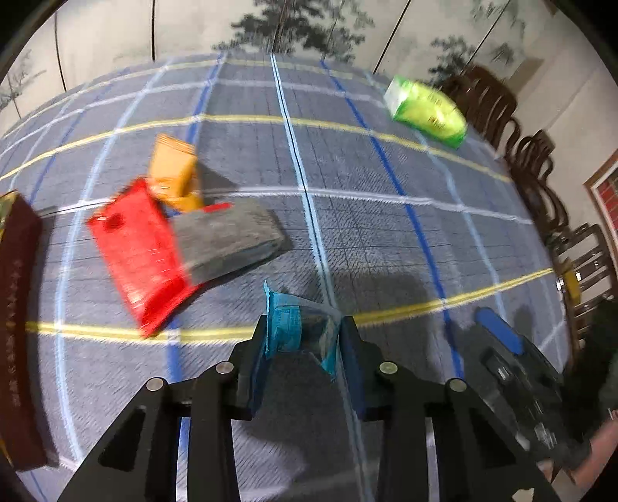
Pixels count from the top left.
In terms of depth, which comes first from the camera: the crinkled blue snack packet near (288, 328) or the surface at (453, 319)?
crinkled blue snack packet near (288, 328)
In terms of depth, which comes first from the camera: the surface at (470, 334) or the glossy red pouch near (139, 254)?
glossy red pouch near (139, 254)
In terms of depth, which comes first from the camera: the surface at (350, 280) or the grey rectangular pack near (228, 239)?
grey rectangular pack near (228, 239)
In terms of depth, which comes first from the camera: the surface at (406, 321) or the orange sachet near (174, 169)?
orange sachet near (174, 169)
In terms of depth, which comes first from the camera: the surface at (200, 95) or the surface at (398, 281)?
surface at (398, 281)
Can you tell how far the surface at (331, 140) is from the camera in millimetres? Just the number.
234
